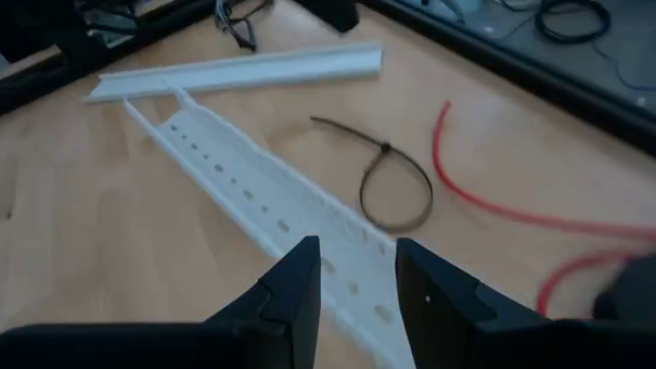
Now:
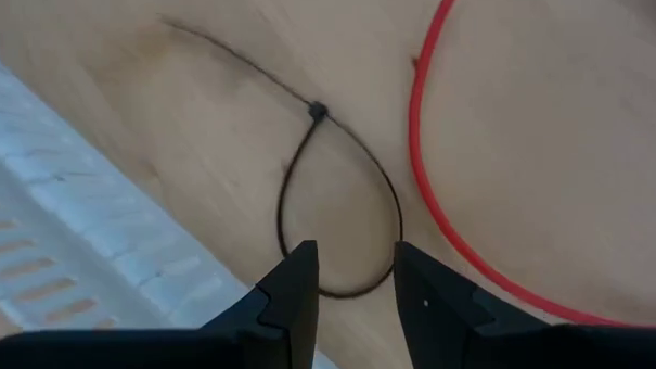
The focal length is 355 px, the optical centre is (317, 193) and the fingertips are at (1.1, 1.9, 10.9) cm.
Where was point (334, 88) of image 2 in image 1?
[393, 139]
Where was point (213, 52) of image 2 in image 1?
[329, 131]
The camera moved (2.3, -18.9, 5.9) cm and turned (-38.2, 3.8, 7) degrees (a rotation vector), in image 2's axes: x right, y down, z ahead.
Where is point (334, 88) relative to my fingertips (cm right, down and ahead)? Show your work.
In image 1: (393, 139)
Lens distortion: small
Corrected for the turn = (393, 139) rotated by (38.2, -3.8, -7) degrees = (367, -195)
Shift in y = -195 - 88 = -283 px
Pixels from centre = -195 - 193 = -388 px
Depth = (focal length × move down - pixels from centre × move ahead) / shift = (355 × (-18.9) - (-388) × 5.9) / (-283) = (-6709.5 - (-2289.2)) / (-283) = -4420.3 / (-283) = 15.6 cm
Right of the camera = (x - centre x) × depth / focal length = (334 - 317) × 15.6 / 355 = 0.7 cm
Down from the camera = (y - centre y) × depth / focal length = (88 - 193) × 15.6 / 355 = -4.6 cm
Offset = (right, down, depth) - fingertips = (0.7, -4.6, 15.6) - (1.1, 1.9, 10.9) = (-0.4, -6.5, 4.7) cm
If I closed now, would that point be between the fingertips? no
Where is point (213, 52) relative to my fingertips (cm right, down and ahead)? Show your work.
In image 1: (329, 131)
Lens distortion: small
Corrected for the turn = (329, 131) rotated by (38.2, -3.8, -7) degrees = (273, -202)
Shift in y = -202 - 52 = -254 px
Pixels from centre = -202 - 193 = -395 px
Depth = (focal length × move down - pixels from centre × move ahead) / shift = (355 × (-18.9) - (-395) × 5.9) / (-254) = (-6709.5 - (-2330.5)) / (-254) = -4379 / (-254) = 17.2 cm
Right of the camera = (x - centre x) × depth / focal length = (213 - 317) × 17.2 / 355 = -5.0 cm
Down from the camera = (y - centre y) × depth / focal length = (52 - 193) × 17.2 / 355 = -6.8 cm
Offset = (right, down, depth) - fingertips = (-5.0, -6.8, 17.2) - (1.1, 1.9, 10.9) = (-6.1, -8.7, 6.3) cm
If I closed now, would that point be between the fingertips? no
